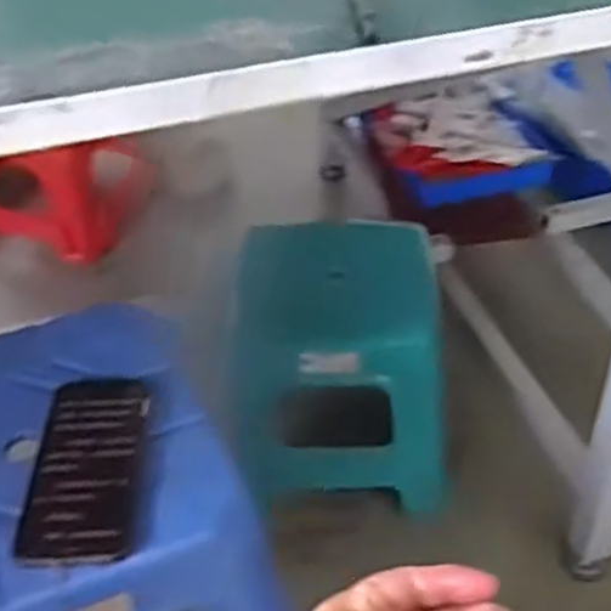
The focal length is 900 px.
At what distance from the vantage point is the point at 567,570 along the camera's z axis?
105.9 cm

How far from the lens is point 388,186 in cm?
149.8

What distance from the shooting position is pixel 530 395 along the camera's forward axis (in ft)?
3.65

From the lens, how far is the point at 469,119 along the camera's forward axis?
1.45m

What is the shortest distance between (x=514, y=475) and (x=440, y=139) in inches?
22.54

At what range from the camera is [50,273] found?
170.0 centimetres

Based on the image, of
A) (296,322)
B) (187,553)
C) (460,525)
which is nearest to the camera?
(187,553)

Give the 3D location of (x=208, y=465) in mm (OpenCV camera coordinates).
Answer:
(-70, 117, 658)

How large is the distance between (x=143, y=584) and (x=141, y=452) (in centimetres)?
10.1

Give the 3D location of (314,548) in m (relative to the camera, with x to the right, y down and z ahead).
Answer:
(0.010, 0.305, 1.116)

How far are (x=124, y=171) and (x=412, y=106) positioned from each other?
1.730ft

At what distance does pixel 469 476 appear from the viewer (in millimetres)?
1181

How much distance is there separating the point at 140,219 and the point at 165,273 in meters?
0.12

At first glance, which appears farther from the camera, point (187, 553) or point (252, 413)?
point (252, 413)

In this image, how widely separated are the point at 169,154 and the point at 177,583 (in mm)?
1159

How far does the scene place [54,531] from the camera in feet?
2.00

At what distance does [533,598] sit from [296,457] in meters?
0.34

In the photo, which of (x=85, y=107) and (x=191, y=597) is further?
(x=191, y=597)

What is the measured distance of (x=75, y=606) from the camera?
59.3cm

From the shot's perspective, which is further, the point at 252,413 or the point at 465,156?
the point at 465,156

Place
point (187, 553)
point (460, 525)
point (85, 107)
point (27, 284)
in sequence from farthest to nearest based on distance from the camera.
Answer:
point (27, 284), point (460, 525), point (187, 553), point (85, 107)

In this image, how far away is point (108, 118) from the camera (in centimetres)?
39.7

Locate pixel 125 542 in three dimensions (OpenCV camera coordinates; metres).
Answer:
(-0.120, 0.160, 0.610)
